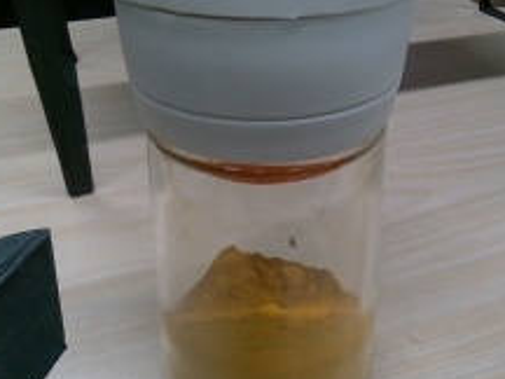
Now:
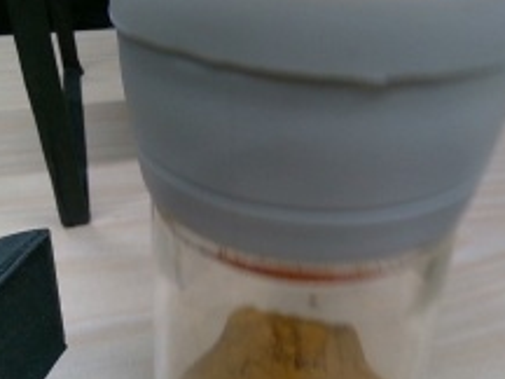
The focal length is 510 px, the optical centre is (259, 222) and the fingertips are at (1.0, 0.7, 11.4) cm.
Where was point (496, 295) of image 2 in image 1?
[460, 235]
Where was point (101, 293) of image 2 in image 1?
[108, 250]
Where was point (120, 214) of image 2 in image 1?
[121, 183]
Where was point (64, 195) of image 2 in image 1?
[69, 166]
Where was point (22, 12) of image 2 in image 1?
[24, 1]
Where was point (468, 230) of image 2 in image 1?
[436, 180]
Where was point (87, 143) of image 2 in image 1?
[86, 123]
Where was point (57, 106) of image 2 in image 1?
[59, 85]
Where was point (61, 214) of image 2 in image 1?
[68, 185]
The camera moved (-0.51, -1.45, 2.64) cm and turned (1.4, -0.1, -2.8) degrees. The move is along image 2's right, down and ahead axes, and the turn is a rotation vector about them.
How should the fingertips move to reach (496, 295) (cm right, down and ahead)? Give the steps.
Same point in image 1: (460, 235)
Lens distortion: small
Corrected for the turn = (460, 235) rotated by (-1.4, 0.1, 2.8) degrees = (460, 257)
Disparity in y = 257 − 295 = -38 px
Pixels from centre = 257 − 222 = 35 px
Depth = (focal length × move down − pixels from centre × move ahead) / disparity = (510 × (-1.45) − 35 × 2.64) / (-38) = (-739.5 − 92.4) / (-38) = -831.9 / (-38) = 21.9 cm
Right of the camera = (x − centre x) × depth / focal length = (496 − 259) × 21.9 / 510 = 10.2 cm
Down from the camera = (y − centre y) × depth / focal length = (295 − 222) × 21.9 / 510 = 3.1 cm
From the fingertips = (right, down, depth) − fingertips = (10.2, 3.1, 21.9) − (1.0, 0.7, 11.4) = (9.2, 2.4, 10.5) cm
Would the fingertips close on that exact spot? no
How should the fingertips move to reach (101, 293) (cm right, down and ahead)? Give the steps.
Same point in image 1: (108, 250)
Lens distortion: small
Corrected for the turn = (108, 250) rotated by (-1.4, 0.1, 2.8) degrees = (107, 255)
Disparity in y = 255 − 293 = -38 px
Pixels from centre = 255 − 222 = 33 px
Depth = (focal length × move down − pixels from centre × move ahead) / disparity = (510 × (-1.45) − 33 × 2.64) / (-38) = (-739.5 − 87.12) / (-38) = -826.62 / (-38) = 21.8 cm
Right of the camera = (x − centre x) × depth / focal length = (101 − 259) × 21.8 / 510 = -6.8 cm
Down from the camera = (y − centre y) × depth / focal length = (293 − 222) × 21.8 / 510 = 3.0 cm
From the fingertips = (right, down, depth) − fingertips = (-6.8, 3.0, 21.8) − (1.0, 0.7, 11.4) = (-7.8, 2.3, 10.4) cm
Would the fingertips close on that exact spot? no
